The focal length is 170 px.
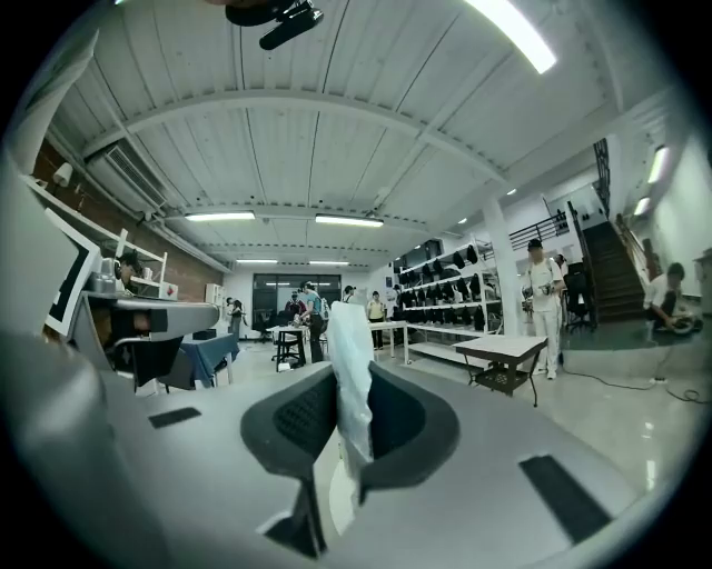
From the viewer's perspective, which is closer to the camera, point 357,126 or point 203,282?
point 357,126

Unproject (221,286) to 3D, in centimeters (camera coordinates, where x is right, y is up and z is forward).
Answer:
(-458.4, -19.3, 482.1)

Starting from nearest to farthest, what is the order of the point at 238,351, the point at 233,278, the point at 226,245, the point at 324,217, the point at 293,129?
1. the point at 293,129
2. the point at 238,351
3. the point at 324,217
4. the point at 226,245
5. the point at 233,278

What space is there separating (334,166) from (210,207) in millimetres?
2357

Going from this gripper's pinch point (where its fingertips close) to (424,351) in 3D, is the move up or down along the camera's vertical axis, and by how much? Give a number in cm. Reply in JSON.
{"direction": "down", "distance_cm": 131.0}

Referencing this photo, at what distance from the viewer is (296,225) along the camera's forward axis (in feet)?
11.09

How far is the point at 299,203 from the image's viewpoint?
270.4 cm

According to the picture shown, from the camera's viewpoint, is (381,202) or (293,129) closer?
(293,129)

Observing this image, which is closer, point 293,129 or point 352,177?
point 293,129

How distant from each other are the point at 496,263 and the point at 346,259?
3961 millimetres

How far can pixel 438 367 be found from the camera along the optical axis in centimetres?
236.9

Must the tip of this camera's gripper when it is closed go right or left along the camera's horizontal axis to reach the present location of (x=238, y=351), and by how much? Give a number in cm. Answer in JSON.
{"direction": "left", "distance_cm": 139.4}

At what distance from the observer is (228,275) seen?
191.77 inches

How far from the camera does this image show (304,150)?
5.420 ft

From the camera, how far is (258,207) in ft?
8.37

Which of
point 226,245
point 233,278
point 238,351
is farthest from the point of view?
point 233,278

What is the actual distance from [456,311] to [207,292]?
6372 millimetres

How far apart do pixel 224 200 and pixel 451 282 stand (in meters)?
4.00

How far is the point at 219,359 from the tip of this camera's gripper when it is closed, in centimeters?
181.4

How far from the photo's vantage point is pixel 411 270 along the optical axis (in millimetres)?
3438

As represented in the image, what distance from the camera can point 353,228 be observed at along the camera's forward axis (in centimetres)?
368.4

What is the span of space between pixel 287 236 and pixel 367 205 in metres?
2.13

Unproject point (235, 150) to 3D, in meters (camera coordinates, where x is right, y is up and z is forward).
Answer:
(-1.442, 1.552, 1.429)

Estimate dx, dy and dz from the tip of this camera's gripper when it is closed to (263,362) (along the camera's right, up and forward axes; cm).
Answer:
(-182.2, -156.7, 274.2)

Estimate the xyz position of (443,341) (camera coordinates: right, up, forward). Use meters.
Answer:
(1.938, -1.367, 3.366)

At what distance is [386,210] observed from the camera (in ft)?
10.01

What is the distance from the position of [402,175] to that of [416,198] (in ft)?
2.24
